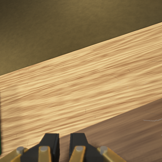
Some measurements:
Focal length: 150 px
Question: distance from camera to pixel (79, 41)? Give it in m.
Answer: Roughly 1.656 metres.

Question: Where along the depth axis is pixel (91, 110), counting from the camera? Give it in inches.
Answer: Roughly 6.8 inches.

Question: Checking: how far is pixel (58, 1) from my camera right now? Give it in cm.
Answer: Roughly 229.1 centimetres.

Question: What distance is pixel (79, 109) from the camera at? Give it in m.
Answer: Roughly 0.179 metres.

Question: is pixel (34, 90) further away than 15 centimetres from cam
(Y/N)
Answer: Y.

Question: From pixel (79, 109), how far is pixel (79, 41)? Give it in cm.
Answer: Roughly 154.7 centimetres.

